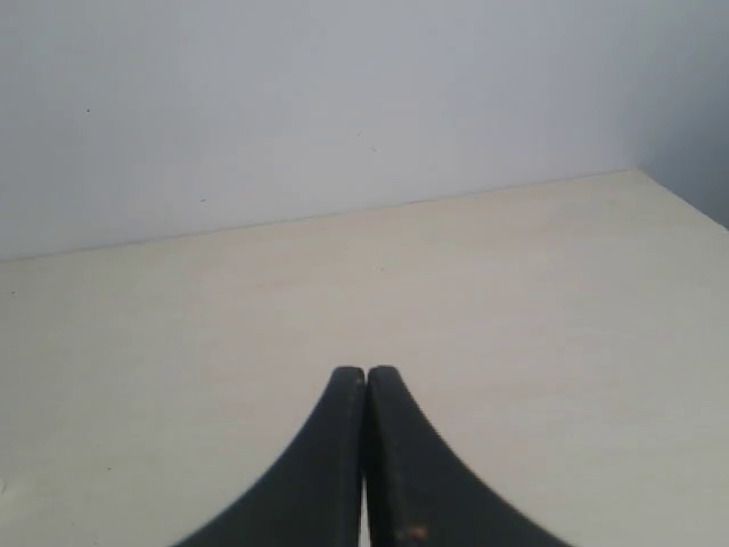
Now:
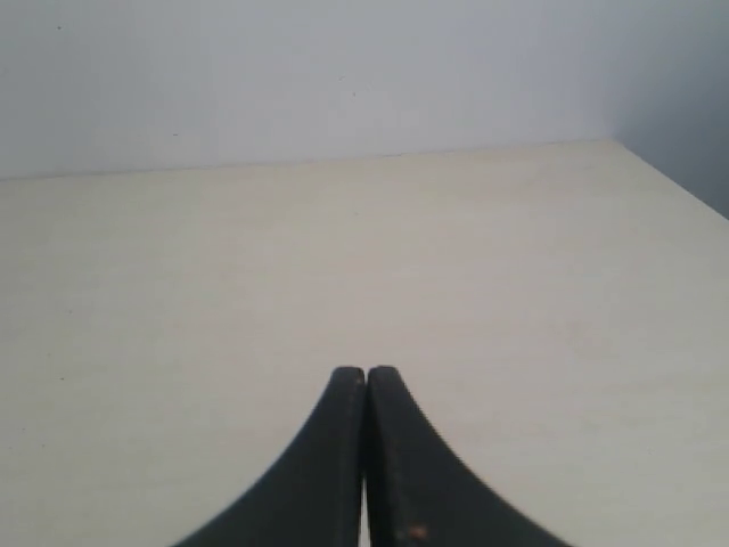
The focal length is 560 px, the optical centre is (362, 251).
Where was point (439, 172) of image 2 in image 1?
[463, 217]
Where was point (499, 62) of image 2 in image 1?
[516, 105]
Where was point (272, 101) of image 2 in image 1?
[295, 161]
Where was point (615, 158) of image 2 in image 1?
[642, 190]
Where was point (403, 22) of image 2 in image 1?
[418, 76]
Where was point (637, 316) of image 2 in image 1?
[676, 369]
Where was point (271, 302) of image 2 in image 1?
[307, 373]
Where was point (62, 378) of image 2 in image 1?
[112, 467]
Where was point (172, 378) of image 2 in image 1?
[217, 462]
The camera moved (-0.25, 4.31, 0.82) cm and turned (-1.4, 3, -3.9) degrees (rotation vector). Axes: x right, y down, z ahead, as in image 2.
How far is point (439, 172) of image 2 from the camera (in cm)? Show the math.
In image 1: (463, 217)
Lens distortion: small
With the camera's turn undone = (463, 217) rotated by (1.4, -3, 3.9) degrees = (436, 209)
Shift in y = 209 - 172 = 37 px
Pixels from centre = 209 - 251 = -42 px
Depth = (focal length * move down - pixels from centre * move ahead) / shift = (560 * 4.31 - (-42) * 0.82) / 37 = (2413.6 - (-34.44)) / 37 = 2448.04 / 37 = 66.2 cm
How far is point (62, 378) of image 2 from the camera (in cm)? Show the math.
In image 1: (112, 467)
Lens distortion: small
With the camera's turn undone = (112, 467) rotated by (1.4, -3, 3.9) degrees = (64, 438)
Shift in y = 438 - 378 = 60 px
Pixels from centre = 438 - 251 = 187 px
Depth = (focal length * move down - pixels from centre * move ahead) / shift = (560 * 4.31 - 187 * 0.82) / 60 = (2413.6 - 153.34) / 60 = 2260.26 / 60 = 37.7 cm
